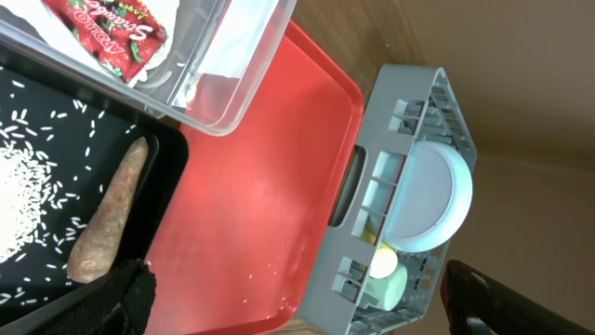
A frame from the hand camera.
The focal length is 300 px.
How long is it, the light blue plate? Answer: 6.4 inches
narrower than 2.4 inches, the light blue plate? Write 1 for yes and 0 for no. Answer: 0
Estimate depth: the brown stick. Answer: 9.6 inches
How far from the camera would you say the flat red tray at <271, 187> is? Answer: 16.0 inches
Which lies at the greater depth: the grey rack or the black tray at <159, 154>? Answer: the grey rack
